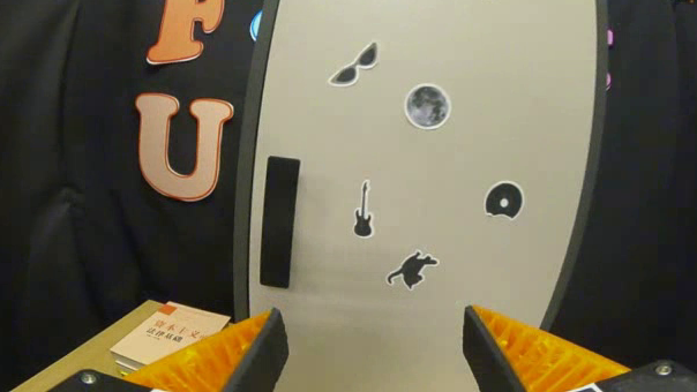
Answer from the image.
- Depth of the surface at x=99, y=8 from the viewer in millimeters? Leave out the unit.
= 813
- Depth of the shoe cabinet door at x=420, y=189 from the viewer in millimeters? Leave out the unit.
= 330
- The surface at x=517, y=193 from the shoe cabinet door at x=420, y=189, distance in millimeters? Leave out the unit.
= 93
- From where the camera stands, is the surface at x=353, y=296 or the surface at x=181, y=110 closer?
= surface at x=353, y=296
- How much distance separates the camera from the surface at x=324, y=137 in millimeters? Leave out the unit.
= 325
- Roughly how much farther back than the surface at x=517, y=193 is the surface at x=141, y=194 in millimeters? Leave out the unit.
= 589
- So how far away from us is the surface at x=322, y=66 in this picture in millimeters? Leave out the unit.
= 311
